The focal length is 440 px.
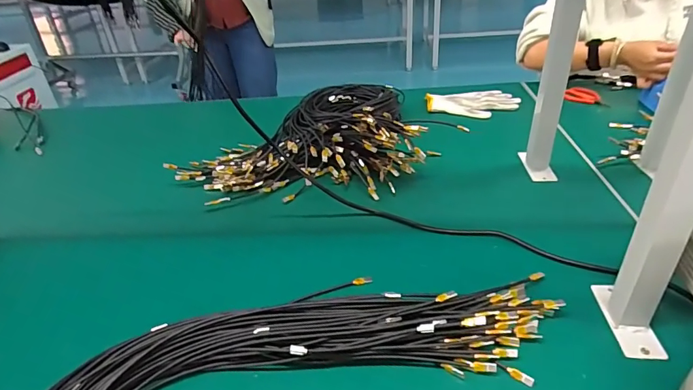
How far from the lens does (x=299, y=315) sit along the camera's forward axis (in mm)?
484

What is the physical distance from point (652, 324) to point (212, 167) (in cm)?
70.0

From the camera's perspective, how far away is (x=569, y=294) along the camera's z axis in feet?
1.657

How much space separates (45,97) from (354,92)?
1839 mm

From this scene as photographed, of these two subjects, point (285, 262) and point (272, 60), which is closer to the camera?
point (285, 262)

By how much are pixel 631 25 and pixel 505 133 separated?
531 millimetres

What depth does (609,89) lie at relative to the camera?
3.438 ft

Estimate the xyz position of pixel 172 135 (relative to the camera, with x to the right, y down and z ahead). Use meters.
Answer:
(-0.542, -0.185, 1.371)

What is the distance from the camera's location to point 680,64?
448 millimetres

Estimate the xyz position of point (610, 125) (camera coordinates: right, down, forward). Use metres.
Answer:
(0.527, -0.139, 0.874)

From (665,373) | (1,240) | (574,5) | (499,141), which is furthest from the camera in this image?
(499,141)

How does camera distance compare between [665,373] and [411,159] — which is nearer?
[665,373]

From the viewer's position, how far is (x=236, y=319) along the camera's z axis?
0.473 meters

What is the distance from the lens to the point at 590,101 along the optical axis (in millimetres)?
984

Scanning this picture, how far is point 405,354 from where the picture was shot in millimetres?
444

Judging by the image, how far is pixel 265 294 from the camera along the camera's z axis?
2.682 feet

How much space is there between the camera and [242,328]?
464mm

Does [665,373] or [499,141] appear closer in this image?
[665,373]

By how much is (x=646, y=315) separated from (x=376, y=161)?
1.469 feet

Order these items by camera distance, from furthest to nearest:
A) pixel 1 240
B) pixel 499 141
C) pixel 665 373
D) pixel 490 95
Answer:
pixel 490 95
pixel 499 141
pixel 1 240
pixel 665 373

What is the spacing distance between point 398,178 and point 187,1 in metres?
1.334

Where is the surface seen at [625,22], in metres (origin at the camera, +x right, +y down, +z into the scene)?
(0.688, -0.425, 1.082)
